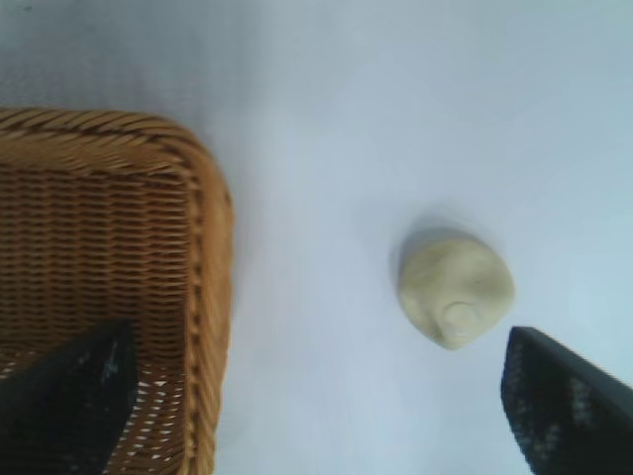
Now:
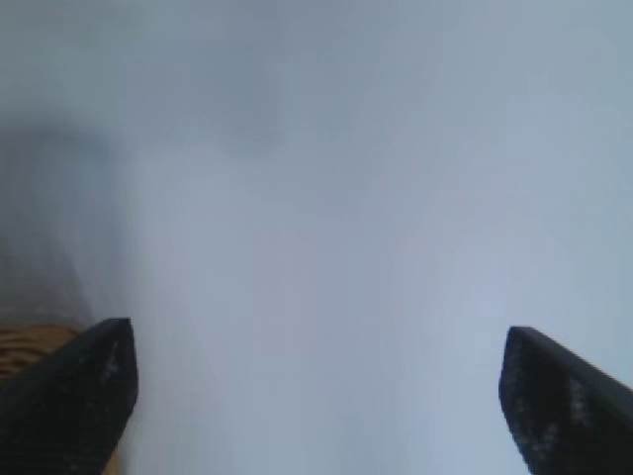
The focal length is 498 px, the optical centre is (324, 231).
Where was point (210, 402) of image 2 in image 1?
[311, 243]
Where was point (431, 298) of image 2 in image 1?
[559, 158]
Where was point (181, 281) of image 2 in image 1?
[294, 118]
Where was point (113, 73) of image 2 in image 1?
out of view
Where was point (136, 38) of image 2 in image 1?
out of view
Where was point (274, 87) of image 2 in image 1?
out of view
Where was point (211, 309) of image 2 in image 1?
[321, 149]
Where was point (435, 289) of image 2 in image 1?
[565, 149]
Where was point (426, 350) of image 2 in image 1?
[544, 215]
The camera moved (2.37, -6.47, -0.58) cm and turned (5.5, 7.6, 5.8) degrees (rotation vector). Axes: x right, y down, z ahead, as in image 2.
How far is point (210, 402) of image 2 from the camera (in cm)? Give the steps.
Same point in image 1: (311, 243)
Lens distortion: small
Corrected for the turn = (311, 243) rotated by (-5.5, -7.6, -5.8) degrees = (248, 296)
Shift in y = 296 - 402 = -106 px
Pixels from centre = 296 - 231 = 65 px
Depth = (focal length * move down - pixels from centre * move ahead) / shift = (498 * (-6.47) - 65 * (-0.58)) / (-106) = (-3222.06 - (-37.7)) / (-106) = -3184.36 / (-106) = 30.0 cm
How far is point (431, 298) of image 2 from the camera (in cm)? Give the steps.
Same point in image 1: (559, 158)
Lens distortion: small
Corrected for the turn = (559, 158) rotated by (-5.5, -7.6, -5.8) degrees = (475, 190)
Shift in y = 190 - 298 = -108 px
Pixels from centre = 190 - 231 = -41 px
Depth = (focal length * move down - pixels from centre * move ahead) / shift = (498 * (-6.47) - (-41) * (-0.58)) / (-108) = (-3222.06 - 23.78) / (-108) = -3245.84 / (-108) = 30.1 cm
